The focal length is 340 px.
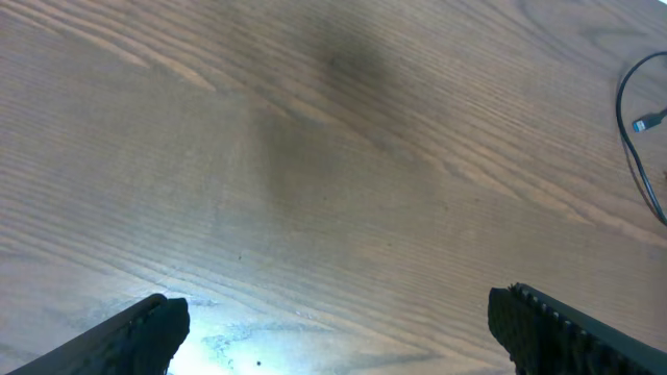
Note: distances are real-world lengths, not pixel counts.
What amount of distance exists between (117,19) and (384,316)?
37.0 centimetres

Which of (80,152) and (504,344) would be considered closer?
(504,344)

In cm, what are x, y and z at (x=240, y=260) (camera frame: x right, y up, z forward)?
(-8.5, -6.5, 30.1)

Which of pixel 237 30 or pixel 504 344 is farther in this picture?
pixel 237 30

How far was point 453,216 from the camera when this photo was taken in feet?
1.167

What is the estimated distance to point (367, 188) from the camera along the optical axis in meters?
0.338

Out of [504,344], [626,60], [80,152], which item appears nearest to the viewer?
[504,344]

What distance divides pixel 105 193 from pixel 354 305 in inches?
9.47

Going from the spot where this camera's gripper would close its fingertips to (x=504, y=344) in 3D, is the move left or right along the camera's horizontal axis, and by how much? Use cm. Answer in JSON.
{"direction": "right", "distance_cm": 4.5}

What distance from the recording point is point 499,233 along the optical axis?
1.200 feet

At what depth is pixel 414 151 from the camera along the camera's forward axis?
0.355 metres

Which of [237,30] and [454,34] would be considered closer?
[237,30]

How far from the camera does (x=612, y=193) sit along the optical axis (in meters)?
0.409

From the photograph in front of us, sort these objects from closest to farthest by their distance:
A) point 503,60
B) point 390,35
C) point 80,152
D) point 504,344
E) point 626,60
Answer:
1. point 504,344
2. point 80,152
3. point 390,35
4. point 503,60
5. point 626,60

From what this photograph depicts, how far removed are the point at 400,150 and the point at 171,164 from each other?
8.66 inches

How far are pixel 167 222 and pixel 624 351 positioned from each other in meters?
0.305

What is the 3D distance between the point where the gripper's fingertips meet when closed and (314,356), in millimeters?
242

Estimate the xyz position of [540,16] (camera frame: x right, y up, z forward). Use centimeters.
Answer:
(25.7, 21.6, 42.0)

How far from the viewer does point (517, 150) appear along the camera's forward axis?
0.386 metres

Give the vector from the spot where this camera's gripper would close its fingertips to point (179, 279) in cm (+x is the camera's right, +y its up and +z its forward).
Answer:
(-13.3, -4.5, 19.3)

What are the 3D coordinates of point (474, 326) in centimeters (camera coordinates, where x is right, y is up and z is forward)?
(14.2, -14.2, 34.5)

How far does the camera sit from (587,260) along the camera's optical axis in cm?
38.7

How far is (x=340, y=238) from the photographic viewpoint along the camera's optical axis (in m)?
0.325

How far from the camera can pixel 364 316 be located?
12.62 inches

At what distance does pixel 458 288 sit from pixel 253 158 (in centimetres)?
24.2

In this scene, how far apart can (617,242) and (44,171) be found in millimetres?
595

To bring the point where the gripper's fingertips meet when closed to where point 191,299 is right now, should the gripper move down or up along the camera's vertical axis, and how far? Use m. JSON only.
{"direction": "down", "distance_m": 0.062}
